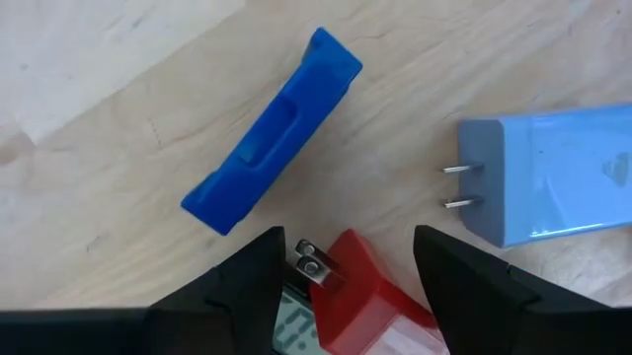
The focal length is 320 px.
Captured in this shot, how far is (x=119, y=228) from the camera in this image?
120mm

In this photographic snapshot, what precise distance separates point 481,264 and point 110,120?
12.4 centimetres

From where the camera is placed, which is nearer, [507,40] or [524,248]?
[507,40]

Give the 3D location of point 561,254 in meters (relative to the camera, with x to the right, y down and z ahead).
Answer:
(0.111, 0.034, 0.145)

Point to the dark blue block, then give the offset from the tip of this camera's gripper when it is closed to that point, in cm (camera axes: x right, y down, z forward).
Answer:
(272, 129), offset (-2.3, -3.3, -2.1)

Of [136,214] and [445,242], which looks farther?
[136,214]

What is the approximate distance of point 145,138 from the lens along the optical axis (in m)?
0.114

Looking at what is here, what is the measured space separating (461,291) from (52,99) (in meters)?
0.140

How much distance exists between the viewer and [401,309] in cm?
9.0

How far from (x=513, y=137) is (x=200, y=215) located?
0.100 metres

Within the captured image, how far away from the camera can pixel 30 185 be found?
0.372ft

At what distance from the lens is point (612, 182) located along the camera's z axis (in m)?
0.107

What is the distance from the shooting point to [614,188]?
107mm

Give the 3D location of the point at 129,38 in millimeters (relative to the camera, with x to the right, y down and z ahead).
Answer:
(-63, -48, 107)

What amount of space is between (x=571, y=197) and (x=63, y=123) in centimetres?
17.6

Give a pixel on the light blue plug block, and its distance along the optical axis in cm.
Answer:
(553,177), 10.5 cm

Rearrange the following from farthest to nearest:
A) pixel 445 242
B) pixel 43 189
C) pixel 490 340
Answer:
pixel 43 189
pixel 445 242
pixel 490 340

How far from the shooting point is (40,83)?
0.107m

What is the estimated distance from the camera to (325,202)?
0.417ft
